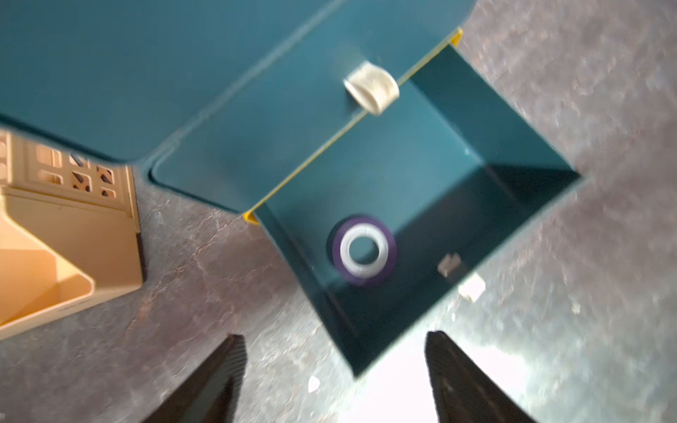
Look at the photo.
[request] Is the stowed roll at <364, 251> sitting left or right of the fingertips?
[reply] Right.
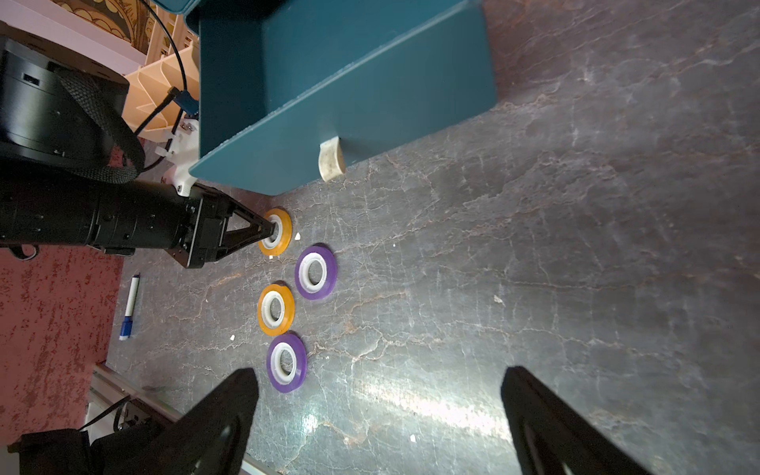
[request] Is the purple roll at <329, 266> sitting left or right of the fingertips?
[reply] Left.
